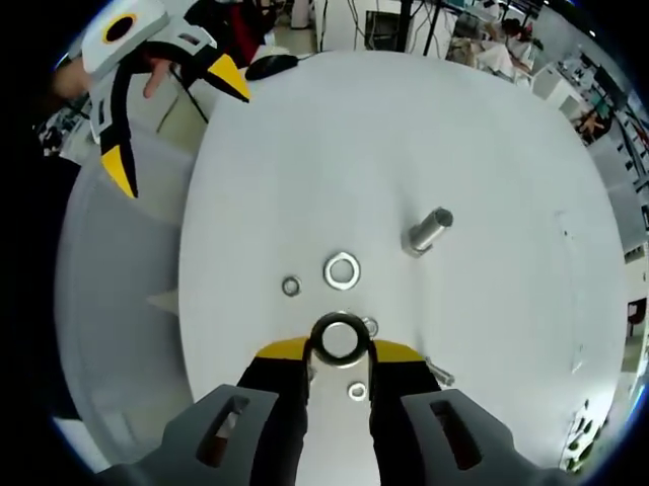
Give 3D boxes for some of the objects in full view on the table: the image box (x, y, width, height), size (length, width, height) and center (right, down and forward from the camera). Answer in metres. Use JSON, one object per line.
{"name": "silver metal bolt", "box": [403, 208, 50, 49], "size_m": [0.023, 0.022, 0.065], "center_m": [0.083, -0.006, 0.169]}

